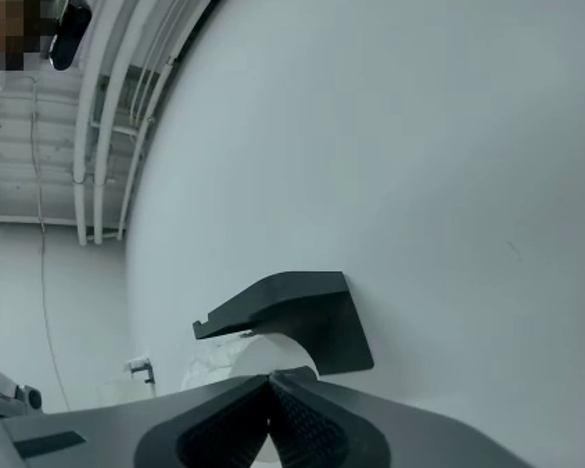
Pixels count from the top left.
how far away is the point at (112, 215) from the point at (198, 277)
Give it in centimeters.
211.6 cm
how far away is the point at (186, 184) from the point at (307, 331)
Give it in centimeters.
52.9 cm
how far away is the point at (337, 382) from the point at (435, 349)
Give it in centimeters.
10.4 cm
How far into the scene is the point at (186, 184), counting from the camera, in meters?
The depth is 0.553 m.
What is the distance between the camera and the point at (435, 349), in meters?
Estimated at 0.133 m.
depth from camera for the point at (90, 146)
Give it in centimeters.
The point at (90, 146) sits about 112.4 cm away.
